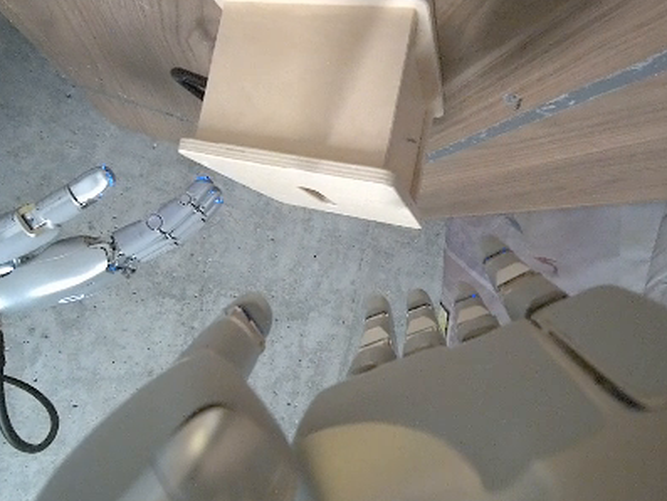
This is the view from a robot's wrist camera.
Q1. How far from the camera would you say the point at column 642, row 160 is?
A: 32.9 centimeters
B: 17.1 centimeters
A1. A: 32.9 centimeters

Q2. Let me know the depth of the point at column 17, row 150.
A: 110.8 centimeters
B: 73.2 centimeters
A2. B: 73.2 centimeters

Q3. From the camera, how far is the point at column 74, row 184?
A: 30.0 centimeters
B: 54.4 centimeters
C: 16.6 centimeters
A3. A: 30.0 centimeters

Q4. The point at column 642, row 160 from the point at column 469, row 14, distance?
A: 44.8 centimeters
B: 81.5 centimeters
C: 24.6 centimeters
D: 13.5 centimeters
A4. C: 24.6 centimeters

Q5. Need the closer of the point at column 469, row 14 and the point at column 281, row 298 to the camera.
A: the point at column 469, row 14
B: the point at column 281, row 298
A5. A: the point at column 469, row 14

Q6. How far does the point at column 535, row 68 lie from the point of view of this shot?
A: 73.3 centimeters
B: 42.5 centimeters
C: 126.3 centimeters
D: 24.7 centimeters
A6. D: 24.7 centimeters

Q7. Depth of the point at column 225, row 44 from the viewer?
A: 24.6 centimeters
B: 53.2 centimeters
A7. A: 24.6 centimeters

